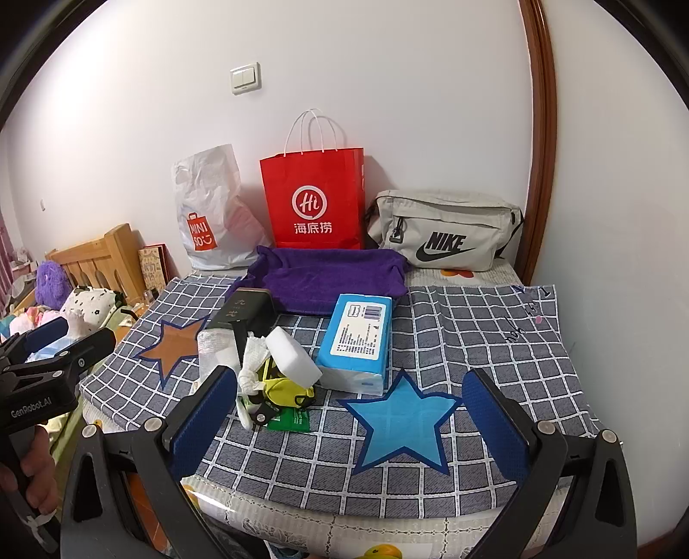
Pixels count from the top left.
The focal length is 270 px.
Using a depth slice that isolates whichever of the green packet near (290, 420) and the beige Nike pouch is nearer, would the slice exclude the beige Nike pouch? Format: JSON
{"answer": "yes"}

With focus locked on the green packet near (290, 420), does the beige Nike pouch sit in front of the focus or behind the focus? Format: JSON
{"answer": "behind the focus"}

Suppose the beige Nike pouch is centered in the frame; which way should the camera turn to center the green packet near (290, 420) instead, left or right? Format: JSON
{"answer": "left"}

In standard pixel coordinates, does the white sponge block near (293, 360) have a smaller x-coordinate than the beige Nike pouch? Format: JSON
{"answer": "yes"}

